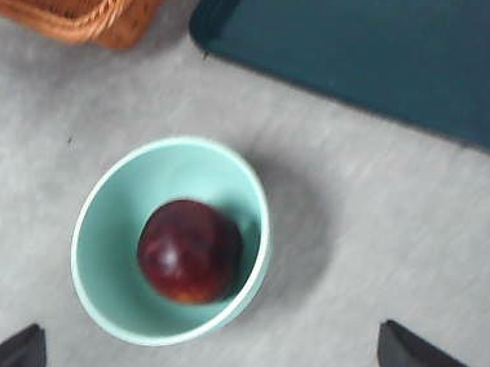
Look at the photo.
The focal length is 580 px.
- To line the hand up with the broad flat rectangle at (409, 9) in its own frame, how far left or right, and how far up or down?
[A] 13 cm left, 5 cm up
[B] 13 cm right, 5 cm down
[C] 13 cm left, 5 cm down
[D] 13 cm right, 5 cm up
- [D] 13 cm right, 5 cm up
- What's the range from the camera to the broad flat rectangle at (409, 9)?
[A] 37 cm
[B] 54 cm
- [A] 37 cm
